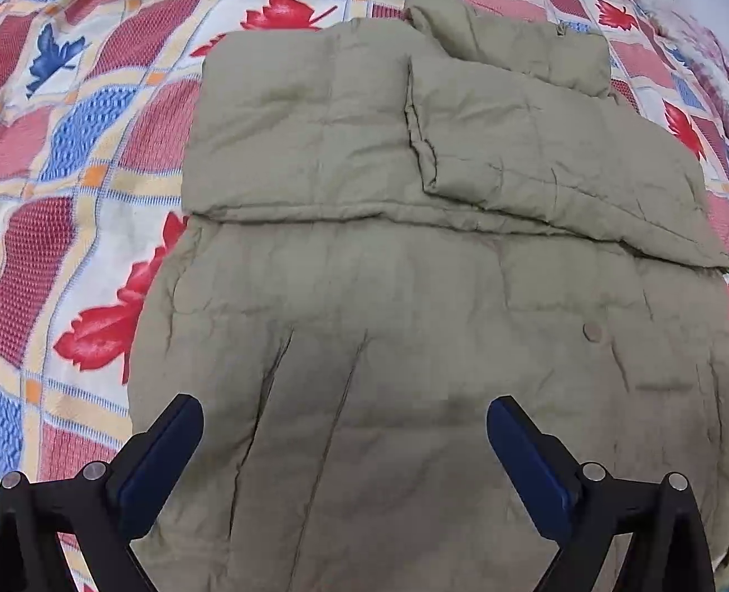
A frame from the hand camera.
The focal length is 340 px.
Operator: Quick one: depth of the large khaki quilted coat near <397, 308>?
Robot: 180 mm
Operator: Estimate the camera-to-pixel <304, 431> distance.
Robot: 156 mm
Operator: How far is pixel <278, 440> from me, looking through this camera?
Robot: 153 mm
